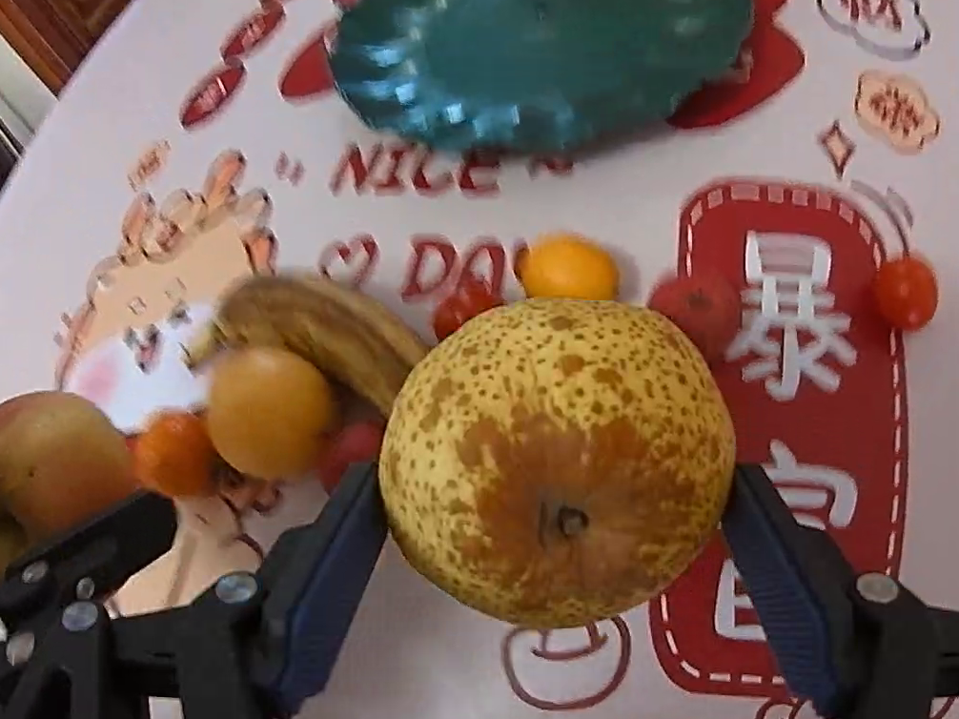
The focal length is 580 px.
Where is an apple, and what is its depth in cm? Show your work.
Position in the image: (698, 302)
Endpoints: (669, 276), (734, 335)
Apparent size = sqrt((734 - 669)**2 + (335 - 276)**2) = 88 px
Real size ~ 3.1 cm
Distance = focal length * real size / apparent size = 580 * 3.1 / 88 = 20.4 cm
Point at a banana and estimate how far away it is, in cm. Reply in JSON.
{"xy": [312, 316], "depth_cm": 21.1}
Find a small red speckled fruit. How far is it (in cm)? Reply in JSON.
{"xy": [905, 285], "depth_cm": 19.4}
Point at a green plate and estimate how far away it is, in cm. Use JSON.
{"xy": [550, 27], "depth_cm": 30.1}
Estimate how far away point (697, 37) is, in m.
0.266
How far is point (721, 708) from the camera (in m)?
0.163
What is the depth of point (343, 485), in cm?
10.4
